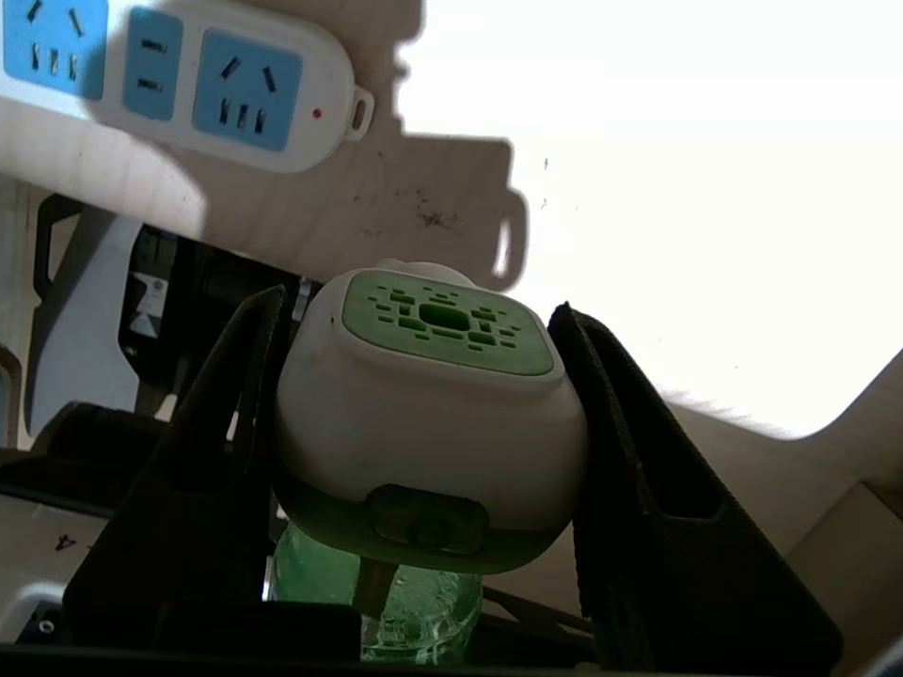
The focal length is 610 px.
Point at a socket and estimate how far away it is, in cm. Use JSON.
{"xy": [55, 29], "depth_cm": 20.3}
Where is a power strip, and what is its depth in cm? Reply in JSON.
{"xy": [214, 76], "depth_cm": 20.7}
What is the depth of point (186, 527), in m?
0.071
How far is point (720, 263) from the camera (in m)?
0.274
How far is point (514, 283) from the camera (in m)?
0.280
